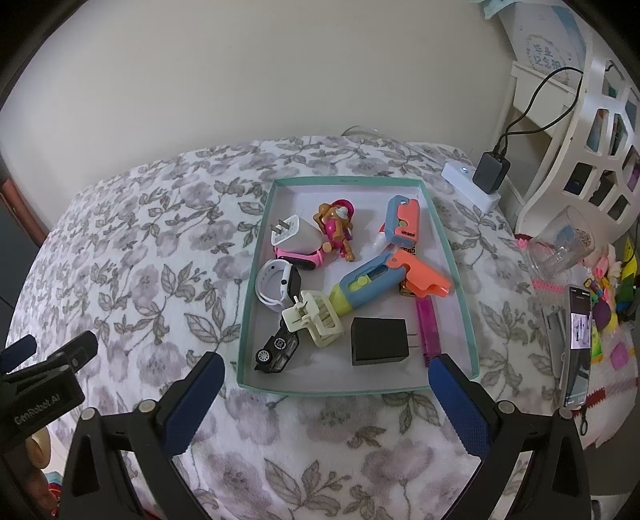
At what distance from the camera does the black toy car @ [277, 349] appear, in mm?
213 mm
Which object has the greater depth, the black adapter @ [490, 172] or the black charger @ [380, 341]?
the black adapter
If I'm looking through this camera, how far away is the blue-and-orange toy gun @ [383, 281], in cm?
24.7 cm
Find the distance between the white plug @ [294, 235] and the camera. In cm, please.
25.5 cm
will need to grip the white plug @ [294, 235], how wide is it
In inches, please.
2.2 in
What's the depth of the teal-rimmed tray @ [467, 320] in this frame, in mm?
226 mm
